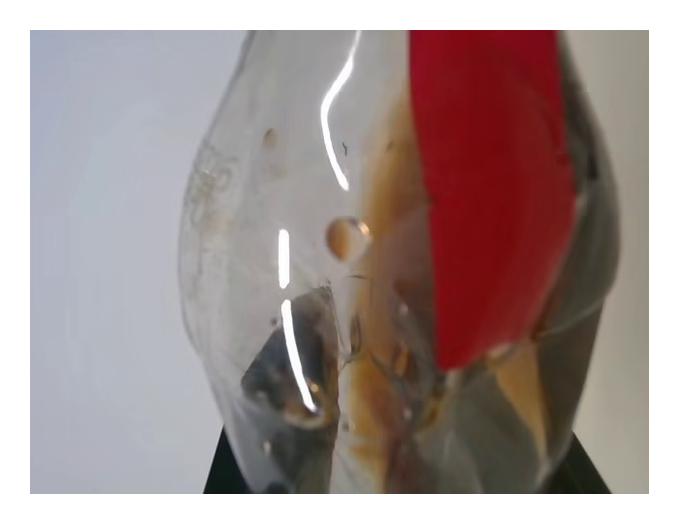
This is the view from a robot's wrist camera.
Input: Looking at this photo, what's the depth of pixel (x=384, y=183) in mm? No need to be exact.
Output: 190 millimetres
